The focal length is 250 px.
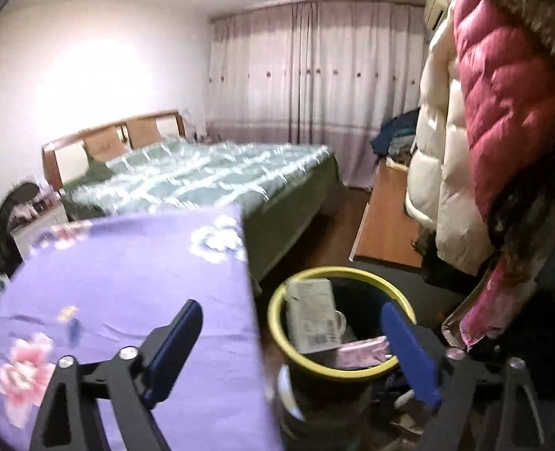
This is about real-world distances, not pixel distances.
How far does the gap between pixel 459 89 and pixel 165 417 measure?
1.841 feet

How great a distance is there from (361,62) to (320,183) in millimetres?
1795

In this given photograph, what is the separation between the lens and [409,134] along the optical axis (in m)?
1.890

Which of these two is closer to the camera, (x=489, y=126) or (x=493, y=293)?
(x=489, y=126)

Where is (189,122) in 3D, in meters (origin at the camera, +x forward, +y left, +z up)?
(3.169, 1.273, 1.492)

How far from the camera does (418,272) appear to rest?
635mm

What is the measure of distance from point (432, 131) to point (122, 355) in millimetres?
457

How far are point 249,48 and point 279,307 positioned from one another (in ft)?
11.650

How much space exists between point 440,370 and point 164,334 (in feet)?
0.335

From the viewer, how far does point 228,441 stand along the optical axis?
0.494ft

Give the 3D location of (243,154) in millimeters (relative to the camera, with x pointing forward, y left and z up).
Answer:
(2005, 293, 601)

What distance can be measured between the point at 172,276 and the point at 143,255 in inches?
3.93

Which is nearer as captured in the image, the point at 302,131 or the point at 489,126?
the point at 489,126

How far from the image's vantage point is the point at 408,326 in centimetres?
8.6

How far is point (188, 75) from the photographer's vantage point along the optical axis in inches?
112.25

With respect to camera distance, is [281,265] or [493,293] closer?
[493,293]

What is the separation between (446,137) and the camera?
30.6cm

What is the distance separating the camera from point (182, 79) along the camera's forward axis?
280.5cm

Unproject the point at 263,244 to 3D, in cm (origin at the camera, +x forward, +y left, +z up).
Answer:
(115.7, 6.4, -9.0)

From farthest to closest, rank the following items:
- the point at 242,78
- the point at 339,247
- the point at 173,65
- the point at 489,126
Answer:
the point at 242,78
the point at 173,65
the point at 339,247
the point at 489,126

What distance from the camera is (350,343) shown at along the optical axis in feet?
1.169

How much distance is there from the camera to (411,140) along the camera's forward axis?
6.082ft

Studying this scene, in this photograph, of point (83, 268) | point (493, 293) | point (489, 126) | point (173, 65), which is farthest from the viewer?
point (173, 65)
